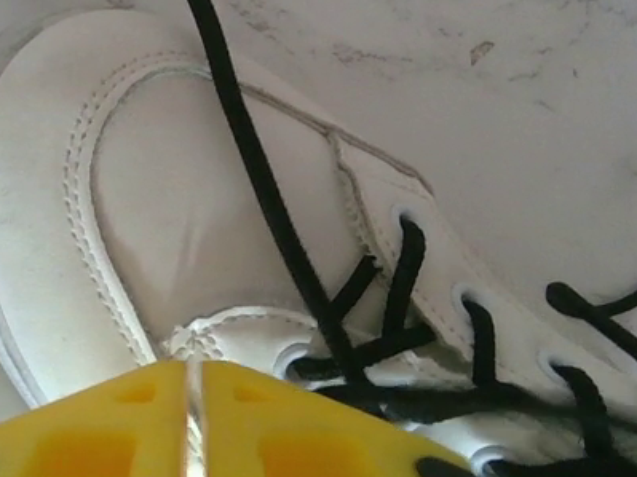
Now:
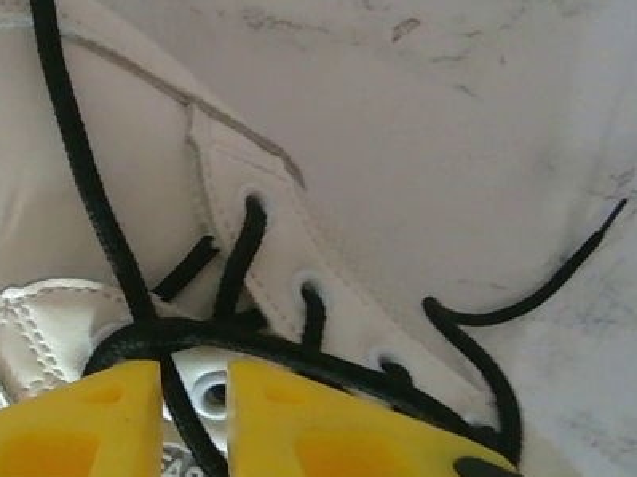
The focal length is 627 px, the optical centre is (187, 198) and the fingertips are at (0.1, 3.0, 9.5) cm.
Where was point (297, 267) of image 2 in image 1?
[454, 279]
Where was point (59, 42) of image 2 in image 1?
[234, 81]
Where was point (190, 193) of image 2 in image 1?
[348, 216]
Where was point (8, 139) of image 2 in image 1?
[180, 178]
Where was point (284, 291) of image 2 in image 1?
[448, 303]
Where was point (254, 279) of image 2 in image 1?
[419, 294]
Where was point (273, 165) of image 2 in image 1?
[413, 185]
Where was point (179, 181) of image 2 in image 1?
[336, 205]
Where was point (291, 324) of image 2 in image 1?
[460, 335]
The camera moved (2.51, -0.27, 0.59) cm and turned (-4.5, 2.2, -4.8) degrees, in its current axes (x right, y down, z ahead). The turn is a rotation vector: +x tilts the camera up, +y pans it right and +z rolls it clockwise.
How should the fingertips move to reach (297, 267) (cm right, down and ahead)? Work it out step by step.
Same point in image 1: (454, 279)
Lens distortion: small
Without the rotation = (454, 279) rotated by (4.5, -2.2, 4.8) degrees = (419, 249)
Shift in x = 419 - 297 = 122 px
Pixels from centre = 419 - 187 = 232 px
Depth = (focal length · move right - pixels from centre · move ahead) / shift = (627 · 2.51 - 232 · 0.59) / 122 = (1573.77 - 136.88) / 122 = 1436.89 / 122 = 11.8 cm
Right of the camera = (x - centre x) · depth / focal length = (297 - 187) · 11.8 / 627 = 2.1 cm
Down from the camera = (y - centre y) · depth / focal length = (267 - 198) · 11.8 / 627 = 1.3 cm
Offset = (right, down, depth) - fingertips = (2.1, 1.3, 11.8) - (0.1, 3.0, 9.5) = (2.0, -1.7, 2.3) cm
Between the fingers? no
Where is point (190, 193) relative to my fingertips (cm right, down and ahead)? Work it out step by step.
Same point in image 1: (348, 216)
Lens distortion: small
Without the rotation = (348, 216) rotated by (4.5, -2.2, 4.8) degrees = (323, 179)
Shift in x = 323 - 190 = 133 px
Pixels from centre = 323 - 187 = 136 px
Depth = (focal length · move right - pixels from centre · move ahead) / shift = (627 · 2.51 - 136 · 0.59) / 133 = (1573.77 - 80.24) / 133 = 1493.53 / 133 = 11.2 cm
Right of the camera = (x - centre x) · depth / focal length = (190 - 187) · 11.2 / 627 = 0.1 cm
Down from the camera = (y - centre y) · depth / focal length = (193 - 198) · 11.2 / 627 = -0.1 cm
Offset = (right, down, depth) - fingertips = (0.1, -0.1, 11.2) - (0.1, 3.0, 9.5) = (0.0, -3.1, 1.7) cm
Between the fingers? no
